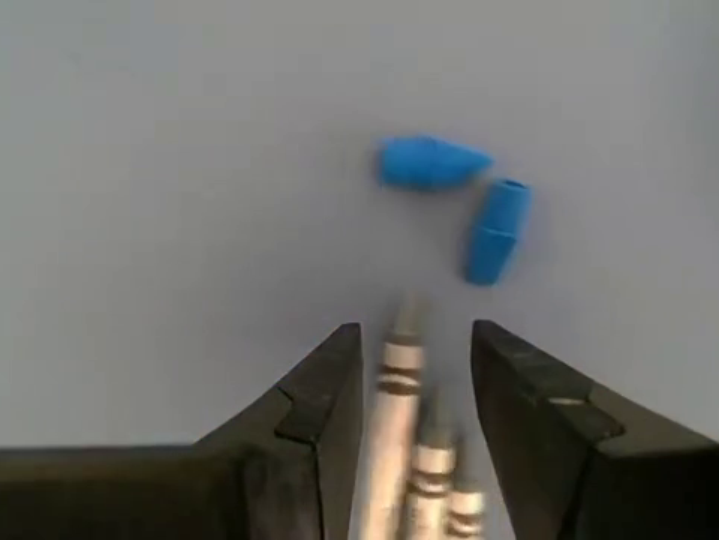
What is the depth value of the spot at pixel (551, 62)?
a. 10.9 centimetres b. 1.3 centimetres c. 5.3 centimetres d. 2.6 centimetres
a. 10.9 centimetres
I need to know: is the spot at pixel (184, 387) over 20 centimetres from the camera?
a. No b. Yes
a. No
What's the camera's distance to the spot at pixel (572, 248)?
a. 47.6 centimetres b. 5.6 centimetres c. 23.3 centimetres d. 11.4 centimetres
d. 11.4 centimetres
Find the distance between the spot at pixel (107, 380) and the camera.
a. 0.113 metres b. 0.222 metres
a. 0.113 metres
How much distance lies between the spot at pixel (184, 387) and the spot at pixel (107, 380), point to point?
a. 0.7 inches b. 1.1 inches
a. 0.7 inches
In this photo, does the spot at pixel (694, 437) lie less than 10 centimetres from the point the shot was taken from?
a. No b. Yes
b. Yes
